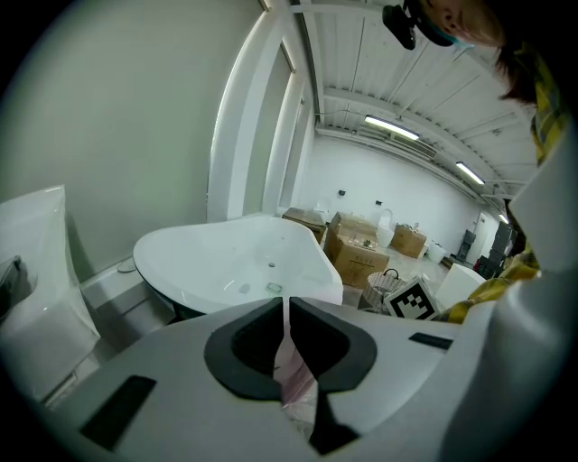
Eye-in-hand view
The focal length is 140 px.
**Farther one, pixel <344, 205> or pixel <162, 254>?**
Pixel <344, 205>, it's more distant.

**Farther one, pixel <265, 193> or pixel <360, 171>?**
Pixel <360, 171>, it's more distant.

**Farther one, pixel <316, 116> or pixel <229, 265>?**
Pixel <316, 116>, it's more distant.

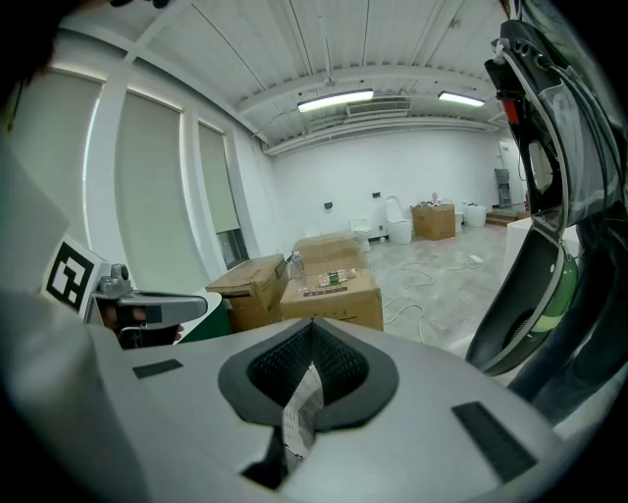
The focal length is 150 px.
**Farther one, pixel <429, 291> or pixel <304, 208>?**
Pixel <304, 208>, it's more distant.

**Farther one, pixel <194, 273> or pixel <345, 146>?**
Pixel <345, 146>, it's more distant.

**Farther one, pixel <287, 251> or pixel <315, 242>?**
Pixel <287, 251>, it's more distant.

